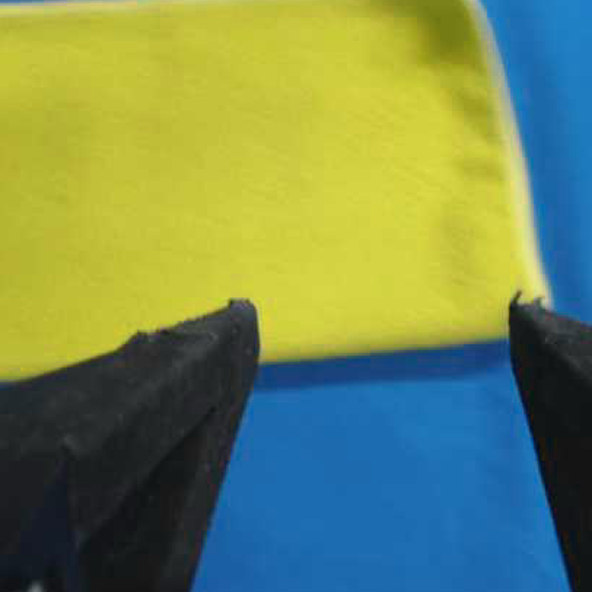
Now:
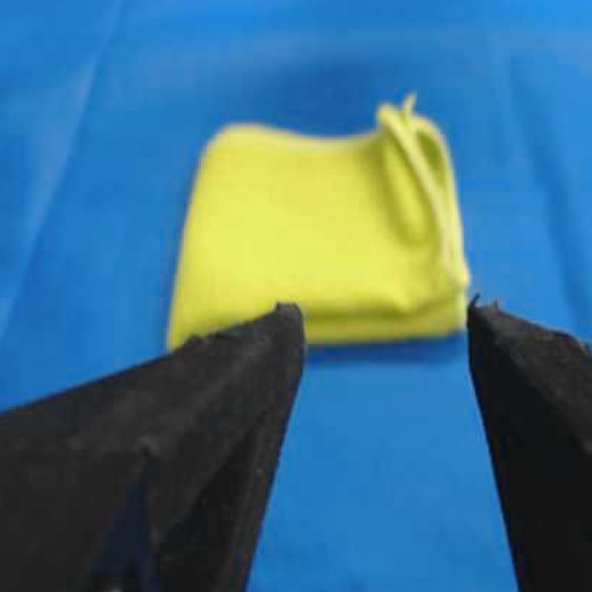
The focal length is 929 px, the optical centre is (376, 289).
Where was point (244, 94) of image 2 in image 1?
out of view
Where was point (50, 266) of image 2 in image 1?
out of view
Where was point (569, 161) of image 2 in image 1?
[561, 19]
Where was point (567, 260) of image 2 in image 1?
[556, 208]
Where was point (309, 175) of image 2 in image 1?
[158, 65]
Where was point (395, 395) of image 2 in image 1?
[299, 458]
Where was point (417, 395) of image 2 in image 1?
[332, 457]
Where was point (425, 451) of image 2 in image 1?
[343, 555]
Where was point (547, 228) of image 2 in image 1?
[527, 148]
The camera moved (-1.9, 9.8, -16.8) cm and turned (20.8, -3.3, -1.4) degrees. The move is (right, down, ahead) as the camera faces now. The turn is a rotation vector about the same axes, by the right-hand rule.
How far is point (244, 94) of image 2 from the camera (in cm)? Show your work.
Same point in image 1: out of view, so can't triangulate
Depth by eye ≈ 56.0 cm
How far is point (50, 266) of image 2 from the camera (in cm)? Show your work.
Same point in image 1: out of view, so can't triangulate
Depth by eye ≈ 46.9 cm
